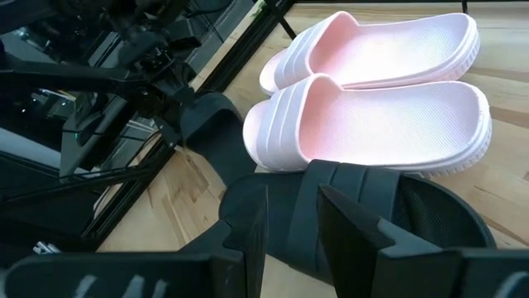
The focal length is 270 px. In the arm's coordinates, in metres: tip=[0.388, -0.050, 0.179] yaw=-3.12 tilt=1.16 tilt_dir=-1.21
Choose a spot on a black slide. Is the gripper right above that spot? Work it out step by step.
Black slide: pixel (410, 201)
Spot straight below the gripper: (419, 283)
Offset right in the picture ≈ 0.024 m (measured in the arm's xy plane; from this camera angle, the point appears left of the landing spot)
Offset up in the picture ≈ 0.040 m
Picture right, in the arm's axes = (cos(yaw), sin(yaw)) = (cos(-3.12), sin(-3.12)) = (-1.000, -0.022)
Picture up, in the arm's axes = (-sin(yaw), cos(yaw)) = (0.022, -1.000)
Move = offset right × picture right + offset up × picture up = 0.024 × (-1.000, -0.022) + 0.040 × (0.022, -1.000) = (-0.023, -0.041) m
New position = tip + move = (0.388, -0.050) + (-0.023, -0.041) = (0.365, -0.091) m
Length of the move = √((-0.023)² + (-0.041)²) = 0.047 m
Lined up (within 0.02 m)? 0.047 ≥ 0.02, so no
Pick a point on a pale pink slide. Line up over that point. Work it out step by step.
Pale pink slide: pixel (419, 50)
Spot straight below the gripper: (419, 283)
Offset right in the picture ≈ 0.079 m
Offset up in the picture ≈ 0.171 m
Picture right, in the arm's axes = (cos(yaw), sin(yaw)) = (cos(-3.12), sin(-3.12)) = (-1.000, -0.022)
Picture up, in the arm's axes = (-sin(yaw), cos(yaw)) = (0.022, -1.000)
Move = offset right × picture right + offset up × picture up = 0.079 × (-1.000, -0.022) + 0.171 × (0.022, -1.000) = (-0.075, -0.173) m
New position = tip + move = (0.388, -0.050) + (-0.075, -0.173) = (0.313, -0.223) m
Length of the move = √((-0.075)² + (-0.173)²) = 0.189 m
Lined up before moving (within 0.02 m)? 0.189 ≥ 0.02, so no
